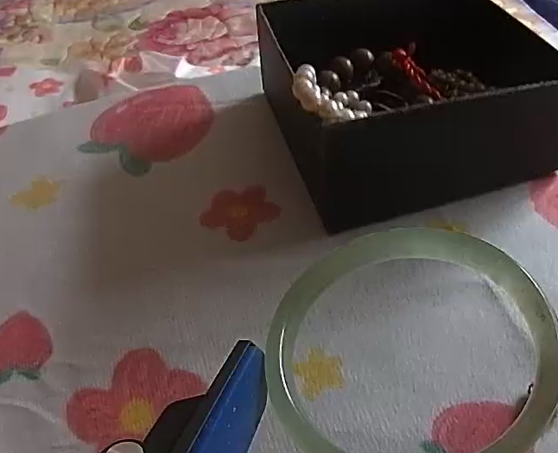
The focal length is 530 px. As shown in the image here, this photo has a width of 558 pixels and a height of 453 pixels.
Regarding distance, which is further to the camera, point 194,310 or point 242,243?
point 242,243

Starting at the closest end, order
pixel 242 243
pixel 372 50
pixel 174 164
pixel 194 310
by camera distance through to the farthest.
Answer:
pixel 194 310
pixel 242 243
pixel 174 164
pixel 372 50

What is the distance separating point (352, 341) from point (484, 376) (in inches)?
1.91

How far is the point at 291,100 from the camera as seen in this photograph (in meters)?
0.229

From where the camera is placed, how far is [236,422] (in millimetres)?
101

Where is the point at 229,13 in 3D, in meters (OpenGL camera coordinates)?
(-0.124, 0.451, -1.081)

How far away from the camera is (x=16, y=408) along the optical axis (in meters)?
0.180

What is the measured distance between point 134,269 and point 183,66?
2.212 feet

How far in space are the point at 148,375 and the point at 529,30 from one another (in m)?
0.235

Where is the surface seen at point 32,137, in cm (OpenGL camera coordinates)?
(-15.8, 5.2, -30.6)

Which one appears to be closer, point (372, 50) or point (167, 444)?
point (167, 444)

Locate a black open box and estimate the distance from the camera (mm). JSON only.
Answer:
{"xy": [417, 109], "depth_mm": 189}

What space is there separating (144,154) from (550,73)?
0.213 metres

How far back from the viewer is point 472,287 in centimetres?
19.7

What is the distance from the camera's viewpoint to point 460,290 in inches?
7.74

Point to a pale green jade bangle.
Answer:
(415,363)

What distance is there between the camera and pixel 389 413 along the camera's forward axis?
0.166 m

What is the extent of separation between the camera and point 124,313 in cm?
20.7

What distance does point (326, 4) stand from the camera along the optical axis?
277mm
